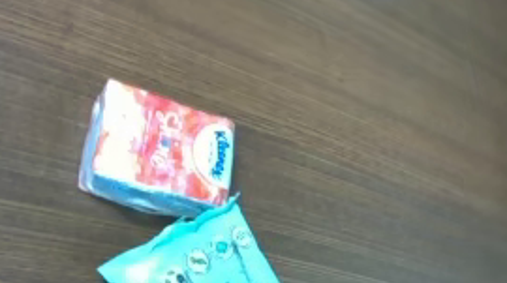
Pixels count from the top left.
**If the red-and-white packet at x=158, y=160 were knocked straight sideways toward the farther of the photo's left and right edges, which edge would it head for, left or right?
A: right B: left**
A

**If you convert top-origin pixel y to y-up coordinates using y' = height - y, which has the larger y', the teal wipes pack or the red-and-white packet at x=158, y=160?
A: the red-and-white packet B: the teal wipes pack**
A

